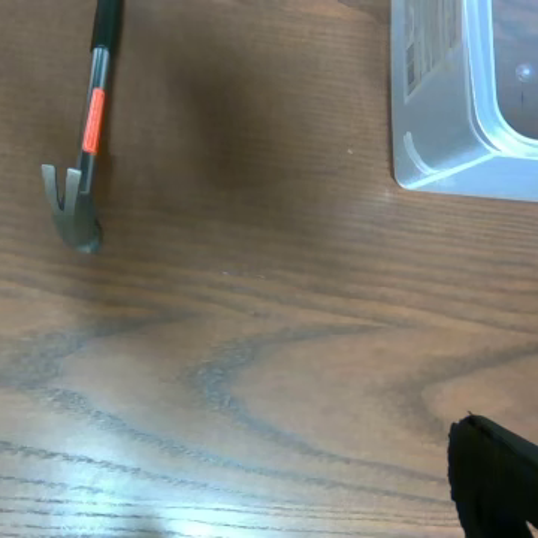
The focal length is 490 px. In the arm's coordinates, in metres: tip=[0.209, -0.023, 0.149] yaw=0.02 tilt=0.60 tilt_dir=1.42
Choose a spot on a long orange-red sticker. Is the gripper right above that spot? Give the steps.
Long orange-red sticker: pixel (94, 120)
Spot straight below the gripper: (172, 375)
Gap right in the picture: about -0.042 m
Gap up in the picture: about 0.124 m
Picture right, in the arm's axes = (cos(yaw), sin(yaw)) = (cos(0.02), sin(0.02)) = (1.000, 0.020)
Picture up, in the arm's axes = (-sin(yaw), cos(yaw)) = (-0.020, 1.000)
Move = gap right * picture right + gap up * picture up = -0.042 * (1.000, 0.020) + 0.124 * (-0.020, 1.000) = (-0.044, 0.123) m
Goal = tip + move = (0.209, -0.023) + (-0.044, 0.123) = (0.165, 0.100) m
Length of the move = sqrt((-0.044)^2 + 0.123^2) = 0.131 m
Lined up (within 0.02 m)? 0.131 >= 0.02, so no
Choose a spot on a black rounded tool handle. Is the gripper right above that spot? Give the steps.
Black rounded tool handle: pixel (108, 35)
Spot straight below the gripper: (172, 375)
Gap right in the picture: about -0.037 m
Gap up in the picture: about 0.177 m
Picture right, in the arm's axes = (cos(yaw), sin(yaw)) = (cos(0.02), sin(0.02)) = (1.000, 0.020)
Picture up, in the arm's axes = (-sin(yaw), cos(yaw)) = (-0.020, 1.000)
Move = gap right * picture right + gap up * picture up = -0.037 * (1.000, 0.020) + 0.177 * (-0.020, 1.000) = (-0.041, 0.176) m
Goal = tip + move = (0.209, -0.023) + (-0.041, 0.176) = (0.168, 0.153) m
Length of the move = sqrt((-0.041)^2 + 0.176^2) = 0.181 m
Lined up (within 0.02 m)? 0.181 >= 0.02, so no
